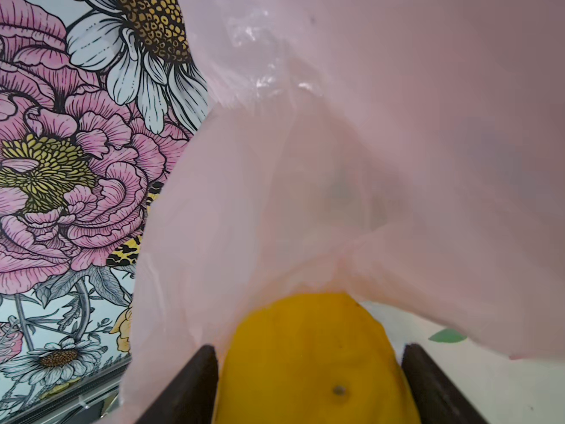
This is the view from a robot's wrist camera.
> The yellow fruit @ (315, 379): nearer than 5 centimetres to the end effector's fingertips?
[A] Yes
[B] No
A
